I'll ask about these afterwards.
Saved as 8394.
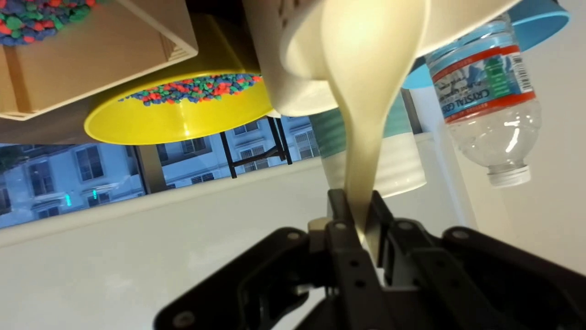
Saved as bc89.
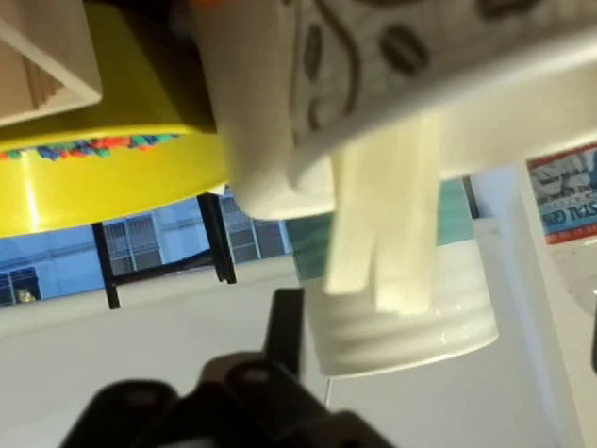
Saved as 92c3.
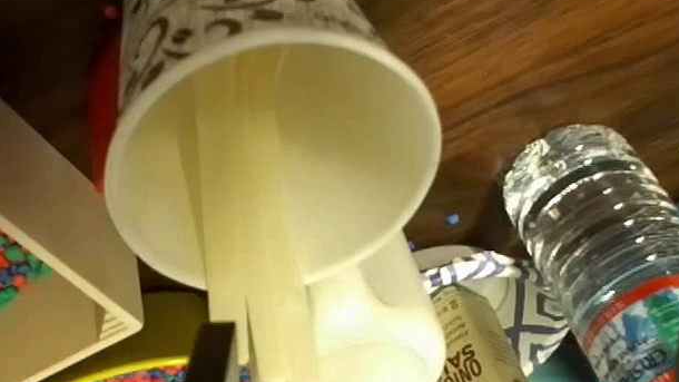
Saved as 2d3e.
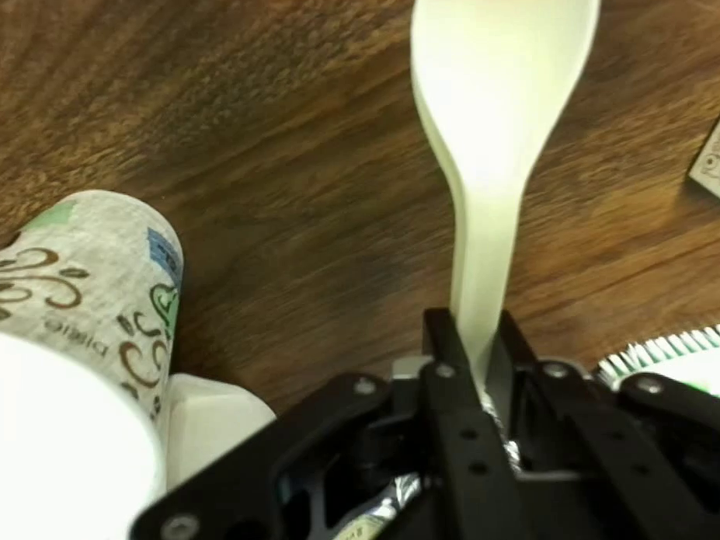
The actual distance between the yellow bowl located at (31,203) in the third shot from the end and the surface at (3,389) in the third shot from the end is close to 56.7 cm.
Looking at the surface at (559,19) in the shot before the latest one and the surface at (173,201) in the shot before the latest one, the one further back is the surface at (559,19) in the shot before the latest one.
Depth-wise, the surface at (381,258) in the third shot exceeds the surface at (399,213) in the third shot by 7.4 cm.
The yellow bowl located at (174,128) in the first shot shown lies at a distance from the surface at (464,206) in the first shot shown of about 132.2 cm.
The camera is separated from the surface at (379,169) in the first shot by 40.4 cm.
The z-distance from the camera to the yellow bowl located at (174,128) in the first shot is 37.0 cm.
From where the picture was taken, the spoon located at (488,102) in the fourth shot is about 12.8 cm away.
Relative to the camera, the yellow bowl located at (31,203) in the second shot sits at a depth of 37.8 cm.
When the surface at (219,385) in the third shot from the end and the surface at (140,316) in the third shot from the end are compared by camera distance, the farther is the surface at (140,316) in the third shot from the end.
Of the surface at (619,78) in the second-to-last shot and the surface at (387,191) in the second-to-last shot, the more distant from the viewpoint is the surface at (619,78) in the second-to-last shot.
